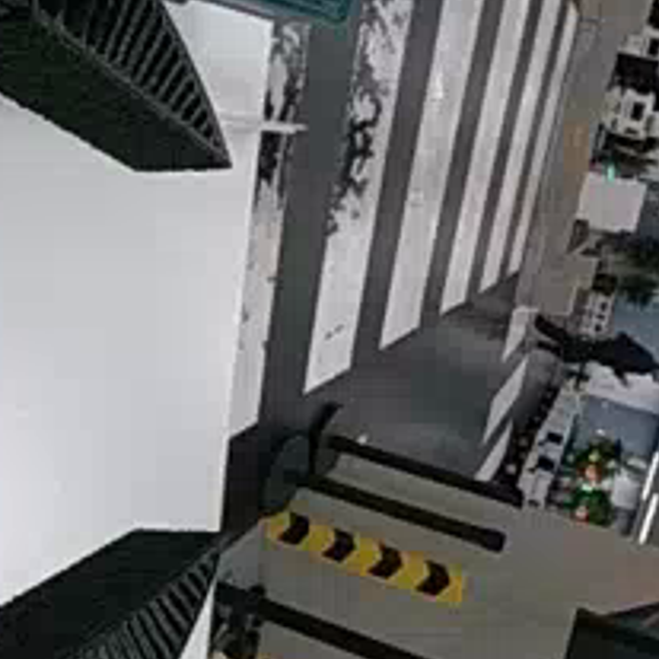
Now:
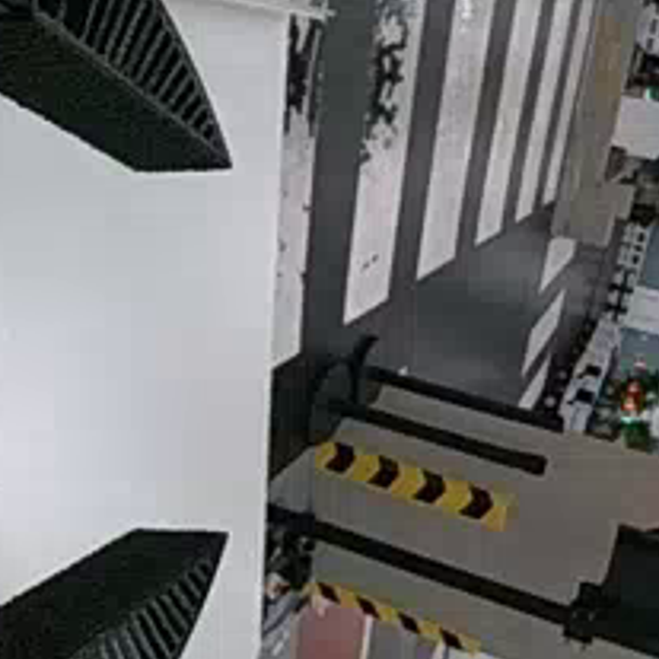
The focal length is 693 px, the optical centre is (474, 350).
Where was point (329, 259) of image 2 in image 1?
[292, 329]
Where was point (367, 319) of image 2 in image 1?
[328, 389]
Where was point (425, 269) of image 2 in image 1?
[388, 338]
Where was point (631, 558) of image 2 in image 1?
[590, 645]
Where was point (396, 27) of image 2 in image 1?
[369, 104]
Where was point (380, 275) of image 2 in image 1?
[343, 344]
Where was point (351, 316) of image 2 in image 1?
[312, 385]
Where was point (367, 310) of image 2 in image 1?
[329, 379]
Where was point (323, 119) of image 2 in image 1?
[291, 193]
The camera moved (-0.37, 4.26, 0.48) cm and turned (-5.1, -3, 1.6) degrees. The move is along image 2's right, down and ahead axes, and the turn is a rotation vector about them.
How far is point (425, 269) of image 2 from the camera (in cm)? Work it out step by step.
Match in image 1: (388, 338)
Lens distortion: small
Corrected for the turn = (388, 338) rotated by (5.1, 3, -1.6) degrees = (423, 278)
Disparity in y = 278 − 269 = 9 px, too small to triangulate
Depth ≈ 342.0 cm
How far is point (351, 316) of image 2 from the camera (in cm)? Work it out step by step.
Match in image 1: (312, 385)
Lens distortion: small
Corrected for the turn = (312, 385) rotated by (5.1, 3, -1.6) degrees = (350, 327)
Disparity in y = 327 − 316 = 11 px
Pixels from centre = 327 − 350 = -23 px
Depth = (focal length × move down − pixels from centre × move ahead) / disparity = (693 × 4.26 − (-23) × 0.48) / 11 = (2952.18 − (-11.04)) / 11 = 2963.22 / 11 = 269.4 cm
